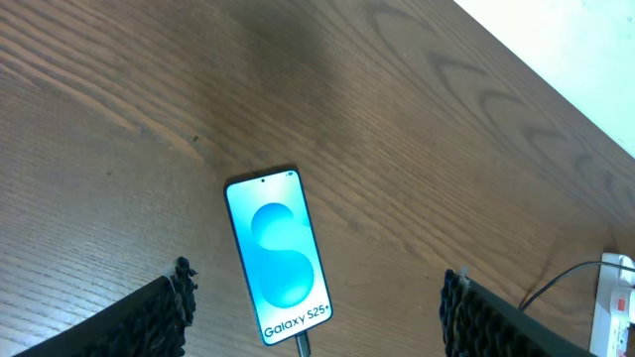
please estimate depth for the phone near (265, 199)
About 30.3cm from the camera.
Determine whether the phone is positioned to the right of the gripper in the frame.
No
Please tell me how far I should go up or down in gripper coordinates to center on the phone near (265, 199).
It's 7.9cm down.
